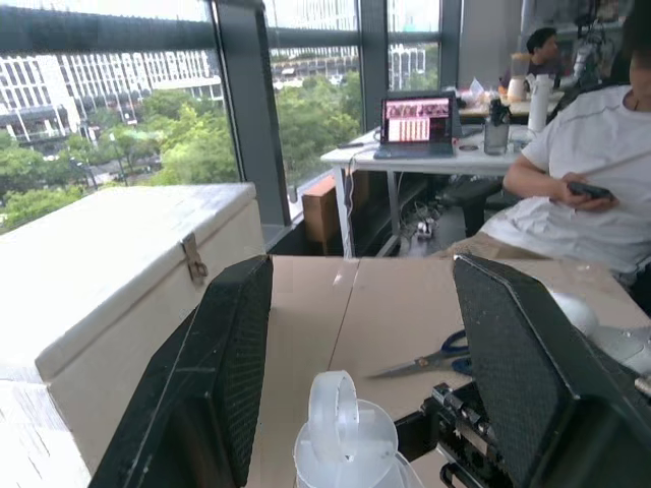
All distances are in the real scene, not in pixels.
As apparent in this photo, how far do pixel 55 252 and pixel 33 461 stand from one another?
0.525 feet

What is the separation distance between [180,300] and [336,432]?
25.3cm

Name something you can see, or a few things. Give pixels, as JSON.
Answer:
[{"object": "white plunger ring", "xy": [336, 409]}, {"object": "table", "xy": [488, 161]}]

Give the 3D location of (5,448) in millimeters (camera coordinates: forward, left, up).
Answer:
(259, 211, -137)

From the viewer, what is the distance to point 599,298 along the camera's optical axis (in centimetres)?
50.8

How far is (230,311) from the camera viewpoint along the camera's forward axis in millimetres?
71

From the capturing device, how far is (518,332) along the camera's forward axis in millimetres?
69

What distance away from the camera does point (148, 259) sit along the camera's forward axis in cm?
31.1

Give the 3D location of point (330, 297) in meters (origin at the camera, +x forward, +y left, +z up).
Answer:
(0.565, -0.005, -0.077)

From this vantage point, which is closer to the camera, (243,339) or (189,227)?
(243,339)

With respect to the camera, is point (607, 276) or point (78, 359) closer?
point (78, 359)

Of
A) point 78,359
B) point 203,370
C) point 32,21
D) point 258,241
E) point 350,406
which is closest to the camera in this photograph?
point 203,370

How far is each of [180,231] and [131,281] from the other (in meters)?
0.083

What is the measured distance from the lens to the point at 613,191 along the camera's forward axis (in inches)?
36.75

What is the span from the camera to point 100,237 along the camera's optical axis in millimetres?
359

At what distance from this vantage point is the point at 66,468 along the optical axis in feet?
0.838

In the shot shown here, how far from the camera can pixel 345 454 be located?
12.0cm

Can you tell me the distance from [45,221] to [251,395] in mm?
445
